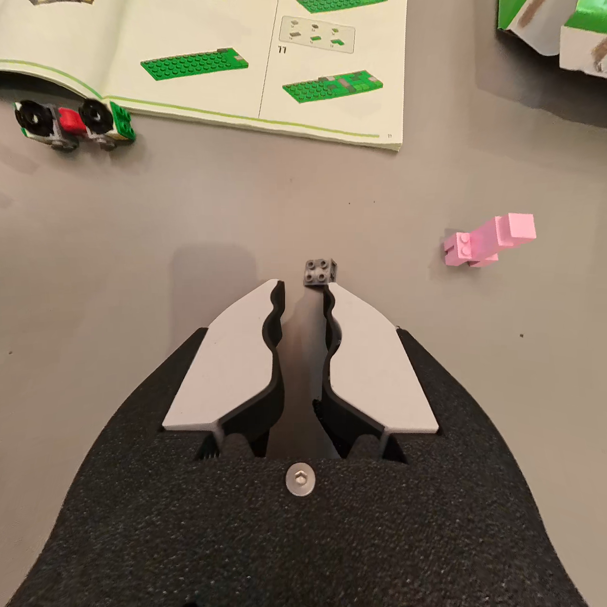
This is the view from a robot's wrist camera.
viewer distance to pixel (509, 111) - 185 millimetres.
pixel (51, 75) depth value - 150 millimetres.
range to pixel (295, 314) - 150 millimetres.
camera-to-pixel (554, 56) distance - 198 millimetres.
pixel (294, 3)-pixel (409, 532) closer to camera - Pixel (409, 532).
camera-to-pixel (85, 197) distance - 154 millimetres.
